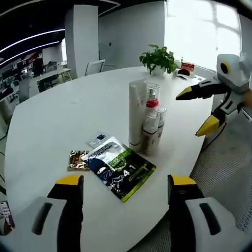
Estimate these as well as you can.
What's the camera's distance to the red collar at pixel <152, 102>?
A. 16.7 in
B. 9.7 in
B
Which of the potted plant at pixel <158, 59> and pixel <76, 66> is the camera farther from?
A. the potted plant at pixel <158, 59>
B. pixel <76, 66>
B
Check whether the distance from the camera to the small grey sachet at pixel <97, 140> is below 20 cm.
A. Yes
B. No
B
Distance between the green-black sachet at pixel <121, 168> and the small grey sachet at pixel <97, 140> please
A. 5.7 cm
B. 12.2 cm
B
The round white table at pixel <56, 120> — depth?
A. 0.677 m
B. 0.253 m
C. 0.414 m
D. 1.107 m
C
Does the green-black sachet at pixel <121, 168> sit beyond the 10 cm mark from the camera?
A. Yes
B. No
A
